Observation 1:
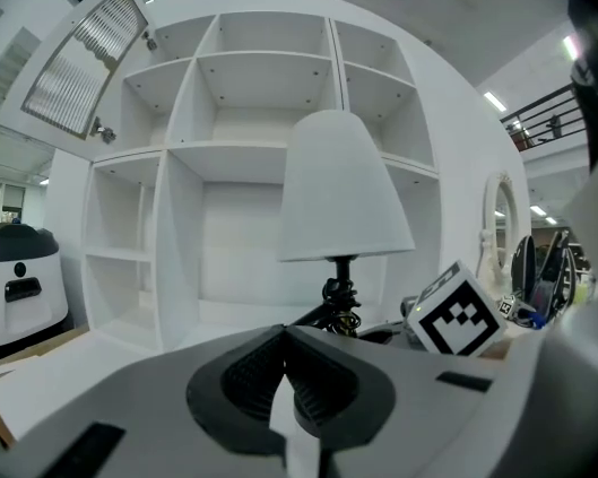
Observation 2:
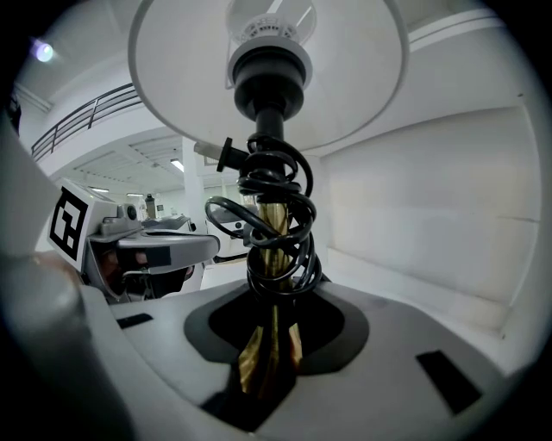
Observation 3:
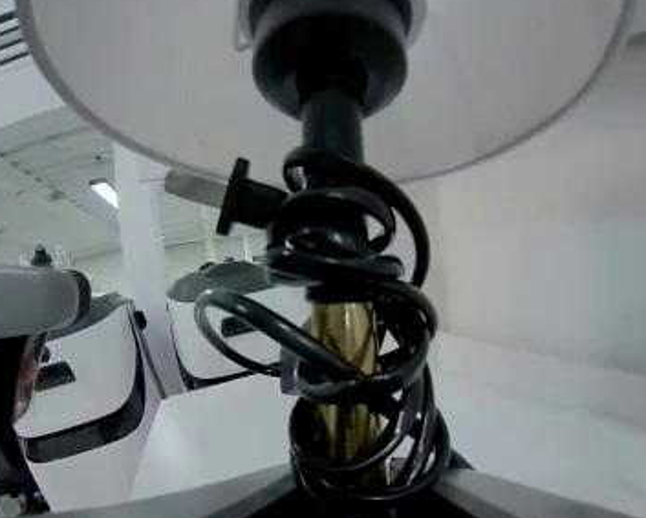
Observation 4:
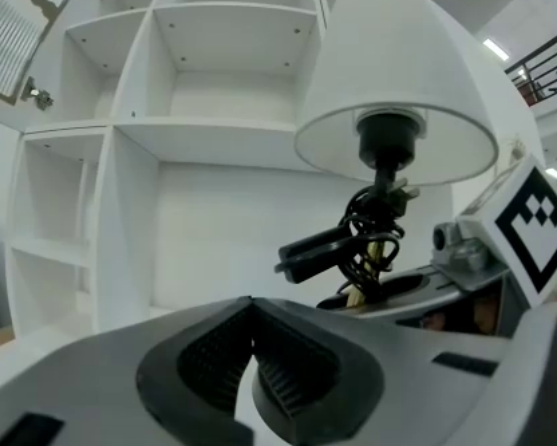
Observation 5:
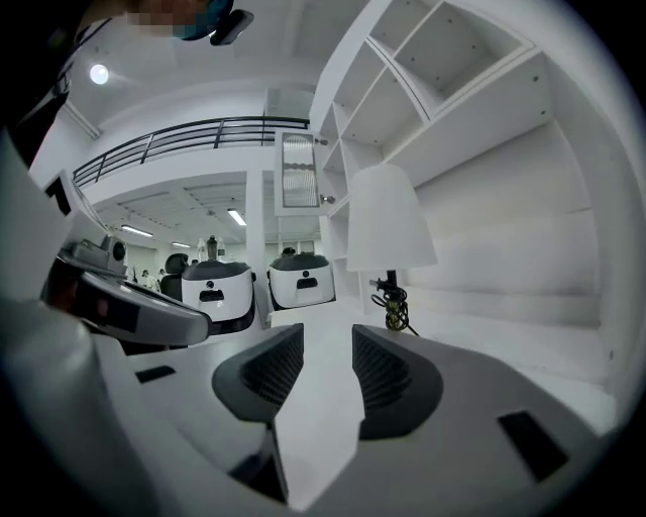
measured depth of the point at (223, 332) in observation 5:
871 millimetres
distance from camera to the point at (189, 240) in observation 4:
534 millimetres
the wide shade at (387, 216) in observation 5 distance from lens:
214 millimetres
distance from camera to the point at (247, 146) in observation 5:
1821 millimetres
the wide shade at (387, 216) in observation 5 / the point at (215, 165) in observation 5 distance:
2495 millimetres
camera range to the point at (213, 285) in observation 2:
503 millimetres
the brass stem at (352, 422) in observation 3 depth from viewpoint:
66 millimetres
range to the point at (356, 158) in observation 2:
400 millimetres
